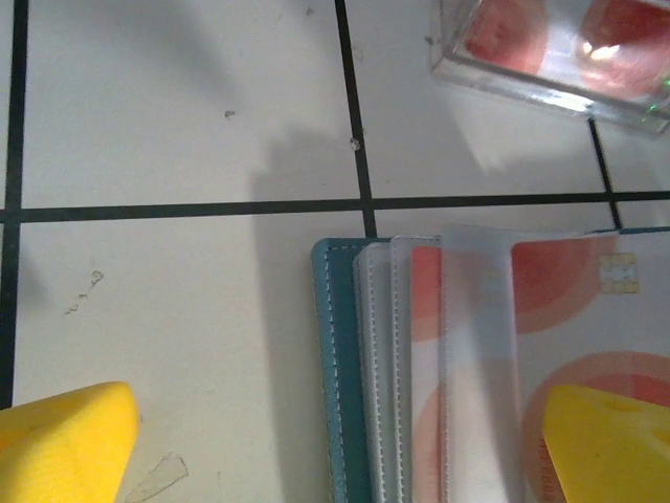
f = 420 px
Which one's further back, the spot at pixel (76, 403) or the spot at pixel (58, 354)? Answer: spot at pixel (58, 354)
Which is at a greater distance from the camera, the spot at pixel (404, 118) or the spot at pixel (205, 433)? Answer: spot at pixel (404, 118)
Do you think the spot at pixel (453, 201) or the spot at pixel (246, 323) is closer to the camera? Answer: spot at pixel (246, 323)
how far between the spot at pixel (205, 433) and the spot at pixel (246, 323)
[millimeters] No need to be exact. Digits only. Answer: 30
